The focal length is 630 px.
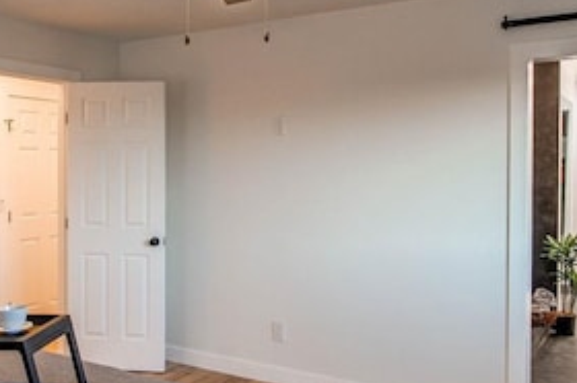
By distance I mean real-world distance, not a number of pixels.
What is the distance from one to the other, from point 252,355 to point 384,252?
3.99ft

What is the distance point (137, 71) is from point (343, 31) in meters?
1.73

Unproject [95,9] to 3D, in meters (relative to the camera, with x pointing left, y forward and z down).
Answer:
(1.16, 3.77, -1.10)

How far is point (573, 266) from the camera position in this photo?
17.7 ft

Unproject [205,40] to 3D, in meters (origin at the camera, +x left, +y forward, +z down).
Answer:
(0.58, 4.41, -1.07)

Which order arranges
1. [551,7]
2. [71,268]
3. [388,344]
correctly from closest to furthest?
[551,7], [388,344], [71,268]

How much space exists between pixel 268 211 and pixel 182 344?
1235 millimetres

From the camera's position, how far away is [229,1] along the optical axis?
2.61 metres

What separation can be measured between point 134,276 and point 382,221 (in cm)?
178

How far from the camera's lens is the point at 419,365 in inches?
146

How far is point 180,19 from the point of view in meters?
4.05

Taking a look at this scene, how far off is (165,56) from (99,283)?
168 cm

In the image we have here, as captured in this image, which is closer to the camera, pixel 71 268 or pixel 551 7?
pixel 551 7

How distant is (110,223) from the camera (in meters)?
4.43

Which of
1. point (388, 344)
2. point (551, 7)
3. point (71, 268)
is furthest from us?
point (71, 268)

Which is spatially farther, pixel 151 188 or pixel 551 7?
pixel 151 188

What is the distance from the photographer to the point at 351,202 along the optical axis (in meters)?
3.89

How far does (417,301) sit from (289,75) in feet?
5.30

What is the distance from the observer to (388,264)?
12.4 ft

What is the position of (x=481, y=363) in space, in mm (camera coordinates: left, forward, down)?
(-1051, 3501, 933)

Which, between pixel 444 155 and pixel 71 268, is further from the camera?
pixel 71 268

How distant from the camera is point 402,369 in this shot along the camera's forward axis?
148 inches

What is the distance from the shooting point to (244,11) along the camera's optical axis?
3.84 metres
